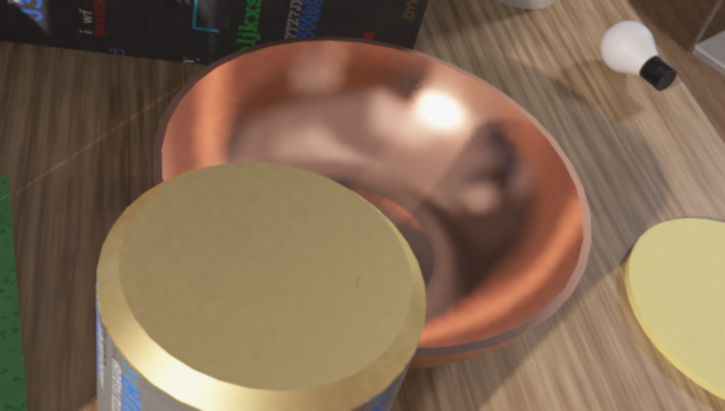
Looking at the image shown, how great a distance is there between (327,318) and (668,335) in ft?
0.73

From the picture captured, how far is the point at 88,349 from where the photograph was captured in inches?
11.34

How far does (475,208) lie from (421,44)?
13.2 centimetres

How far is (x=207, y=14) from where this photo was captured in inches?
15.15

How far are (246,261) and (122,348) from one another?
0.096ft

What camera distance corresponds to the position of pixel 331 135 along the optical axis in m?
0.37

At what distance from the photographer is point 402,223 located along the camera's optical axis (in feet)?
1.16

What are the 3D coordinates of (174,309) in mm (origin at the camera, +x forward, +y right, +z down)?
(158, -34, 19)

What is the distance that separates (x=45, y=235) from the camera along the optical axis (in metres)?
0.32

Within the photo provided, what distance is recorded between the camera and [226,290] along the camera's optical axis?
0.16m

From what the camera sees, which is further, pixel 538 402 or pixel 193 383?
pixel 538 402

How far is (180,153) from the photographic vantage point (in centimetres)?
31.5

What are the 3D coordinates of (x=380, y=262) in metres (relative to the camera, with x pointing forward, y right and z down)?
(0.177, 0.004, 0.012)

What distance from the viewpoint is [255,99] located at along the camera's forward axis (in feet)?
1.16

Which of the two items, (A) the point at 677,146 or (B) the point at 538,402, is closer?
(B) the point at 538,402

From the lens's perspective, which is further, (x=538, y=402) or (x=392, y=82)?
(x=392, y=82)

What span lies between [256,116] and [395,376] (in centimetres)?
20.8
